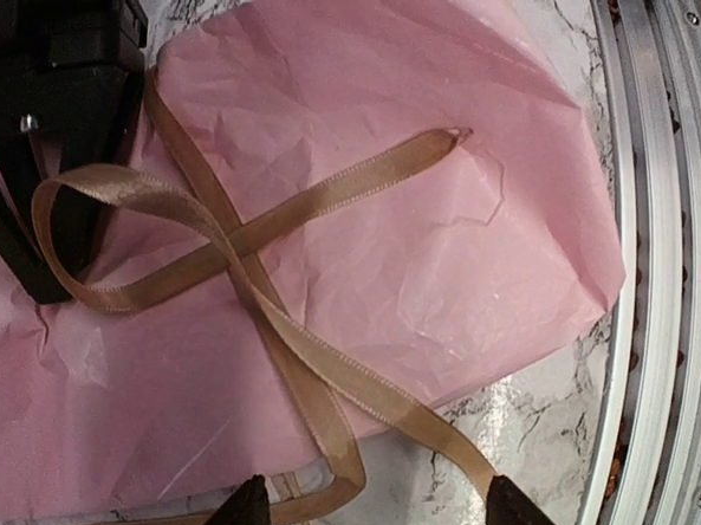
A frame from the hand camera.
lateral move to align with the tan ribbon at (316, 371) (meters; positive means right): -0.017
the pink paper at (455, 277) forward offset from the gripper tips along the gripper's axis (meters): 0.040
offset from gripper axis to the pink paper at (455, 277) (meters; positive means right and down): 0.022, -0.045
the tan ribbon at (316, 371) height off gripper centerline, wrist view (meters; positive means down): -0.018
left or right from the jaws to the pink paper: right
